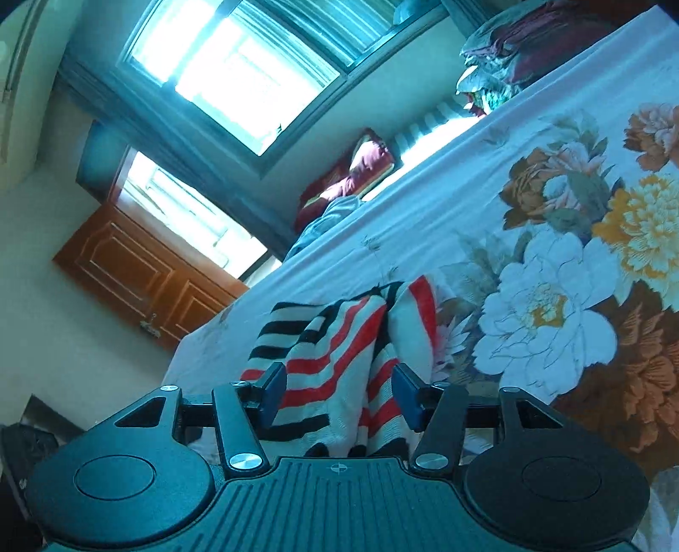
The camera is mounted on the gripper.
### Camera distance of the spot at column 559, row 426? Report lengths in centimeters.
6.1 cm.

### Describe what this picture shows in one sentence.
A black gripper points at a crumpled striped cloth lying on a bed with a floral sheet, in a room with bright windows and brown wooden panels.

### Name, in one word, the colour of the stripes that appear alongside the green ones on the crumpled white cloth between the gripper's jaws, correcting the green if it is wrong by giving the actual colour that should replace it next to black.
Red

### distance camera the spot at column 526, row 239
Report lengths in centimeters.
24.8 cm.

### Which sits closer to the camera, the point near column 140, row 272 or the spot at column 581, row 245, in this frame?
The spot at column 581, row 245.

